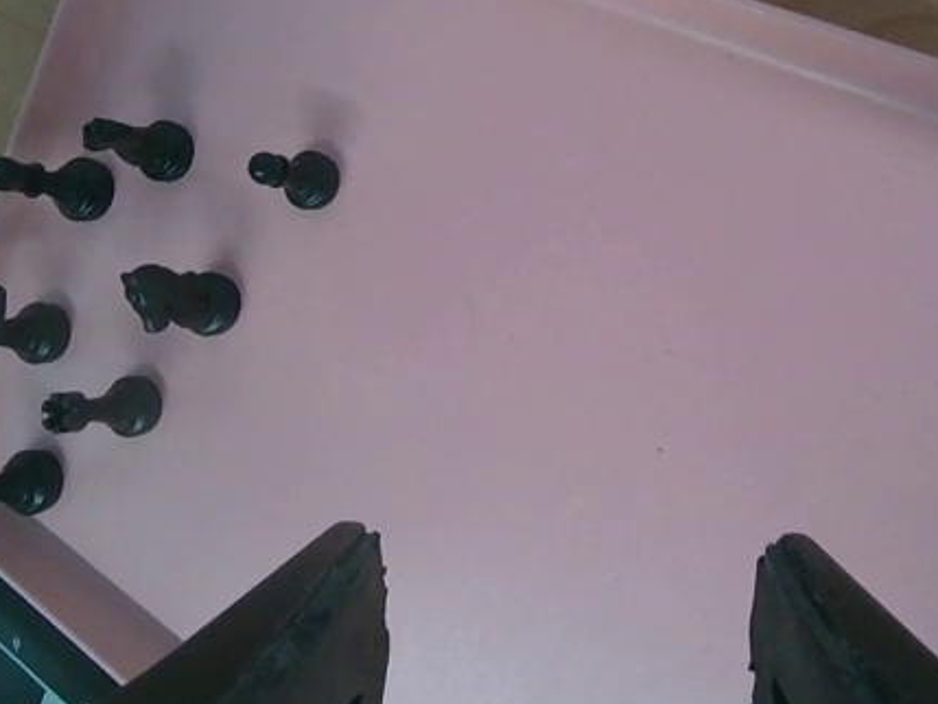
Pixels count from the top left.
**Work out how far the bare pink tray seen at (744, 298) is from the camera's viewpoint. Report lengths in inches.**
7.3 in.

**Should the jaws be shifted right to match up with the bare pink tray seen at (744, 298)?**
Yes.

